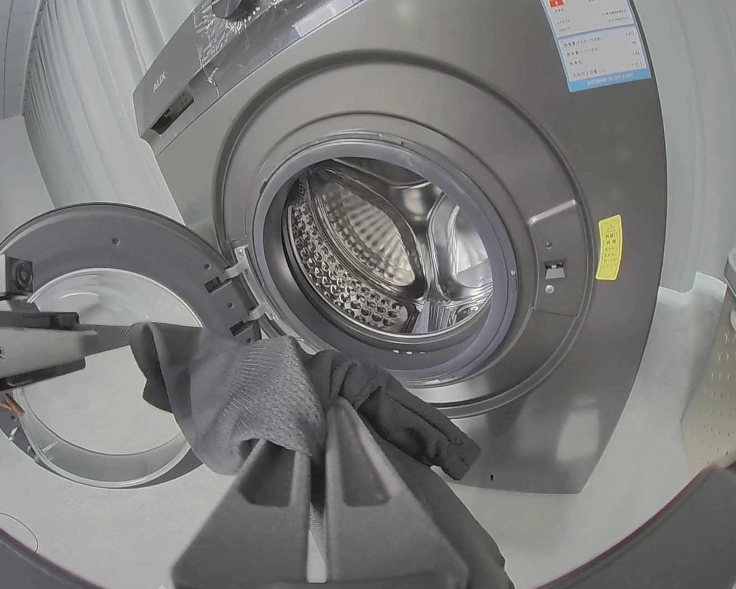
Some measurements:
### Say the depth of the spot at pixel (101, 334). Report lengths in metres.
0.172

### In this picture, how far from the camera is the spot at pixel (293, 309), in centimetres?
42.4

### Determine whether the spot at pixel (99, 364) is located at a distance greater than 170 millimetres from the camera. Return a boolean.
True

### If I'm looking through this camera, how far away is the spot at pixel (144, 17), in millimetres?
577

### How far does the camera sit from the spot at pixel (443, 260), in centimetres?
59.5

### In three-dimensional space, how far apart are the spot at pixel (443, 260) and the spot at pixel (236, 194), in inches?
16.7

